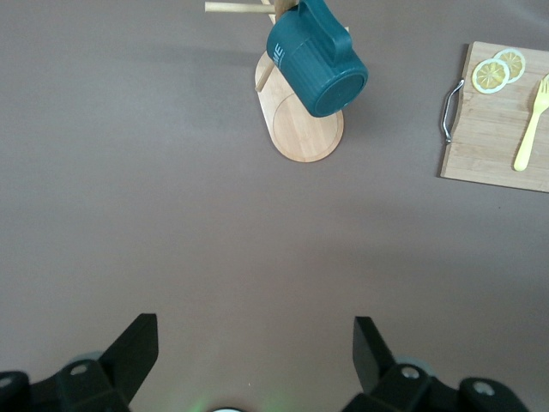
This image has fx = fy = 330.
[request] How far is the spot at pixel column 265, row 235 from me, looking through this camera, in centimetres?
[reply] Around 65.3 centimetres.
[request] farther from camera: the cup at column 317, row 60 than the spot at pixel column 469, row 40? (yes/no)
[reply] no
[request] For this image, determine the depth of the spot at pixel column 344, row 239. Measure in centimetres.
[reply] 65.1 centimetres, roughly.
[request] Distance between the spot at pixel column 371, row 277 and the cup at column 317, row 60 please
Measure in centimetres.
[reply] Close to 45.9 centimetres.
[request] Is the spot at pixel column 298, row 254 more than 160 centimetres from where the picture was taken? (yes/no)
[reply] no
